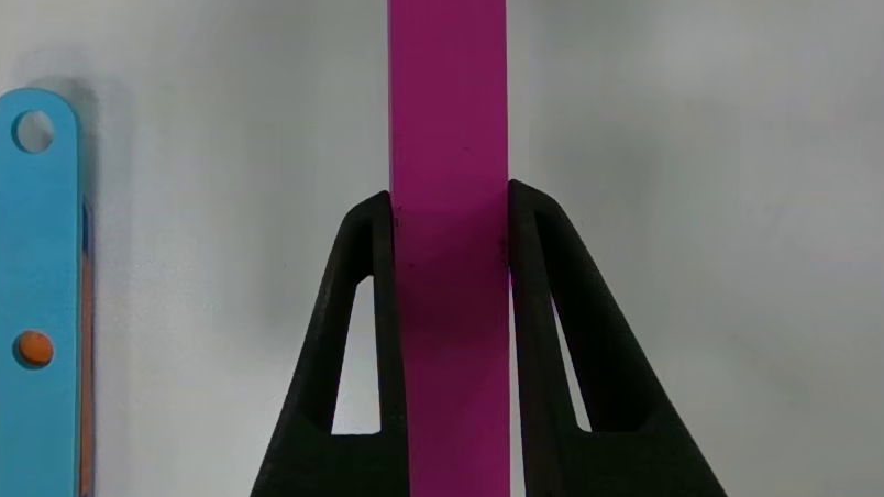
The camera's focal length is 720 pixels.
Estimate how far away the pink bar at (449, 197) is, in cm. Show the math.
Physical span ≈ 2.0 cm
Endpoints: (391, 199), (507, 197)
Span in pixels = √((507 − 391)² + (199 − 197)²) = 116 px
Depth = focal length × physical span ÷ span in pixels = 720 × 2.0 ÷ 116 = 12.4 cm
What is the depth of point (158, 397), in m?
0.178
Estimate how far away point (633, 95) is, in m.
0.175
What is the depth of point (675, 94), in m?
0.175
